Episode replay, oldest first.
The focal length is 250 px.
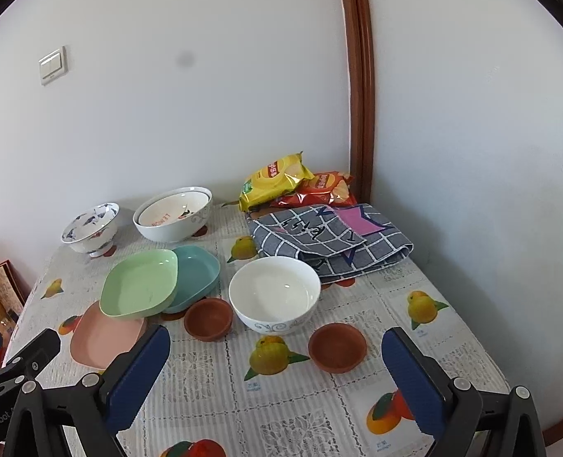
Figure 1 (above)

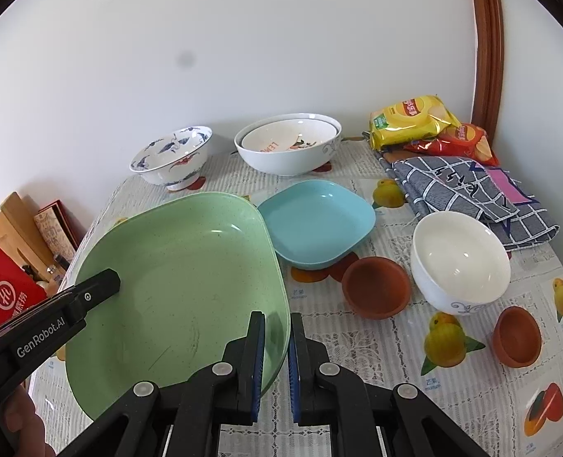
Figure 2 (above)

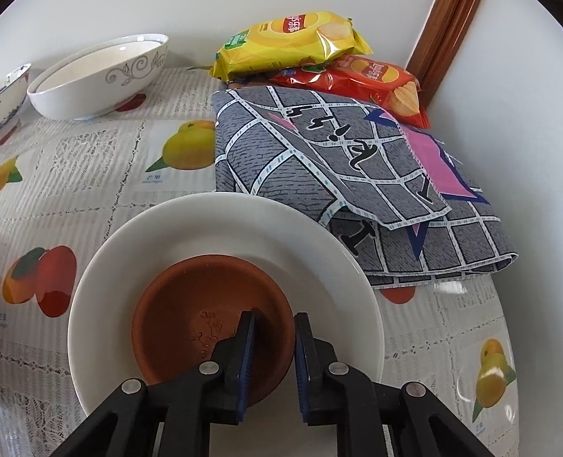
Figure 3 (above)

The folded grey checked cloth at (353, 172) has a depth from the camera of 174 mm.
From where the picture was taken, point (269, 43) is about 237 mm away.
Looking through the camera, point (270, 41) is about 237 mm away.
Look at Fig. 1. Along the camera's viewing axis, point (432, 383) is 62 mm out.
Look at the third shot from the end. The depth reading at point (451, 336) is 286 mm.
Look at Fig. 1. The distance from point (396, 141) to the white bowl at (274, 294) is 489 mm.
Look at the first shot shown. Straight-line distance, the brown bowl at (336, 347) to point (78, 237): 668 mm.
